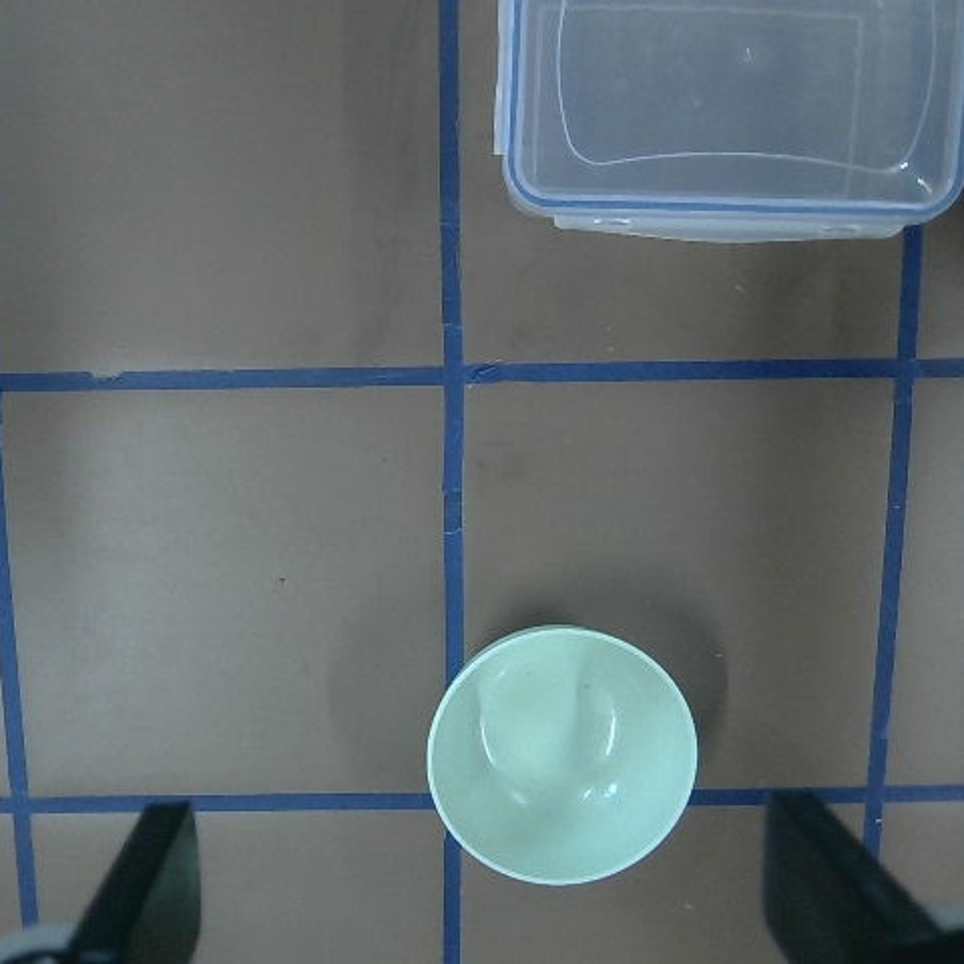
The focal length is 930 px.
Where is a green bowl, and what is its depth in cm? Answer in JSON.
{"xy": [565, 734], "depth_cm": 51.6}
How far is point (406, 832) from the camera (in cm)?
53.1
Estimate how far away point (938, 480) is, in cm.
49.8
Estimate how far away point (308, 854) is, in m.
0.53
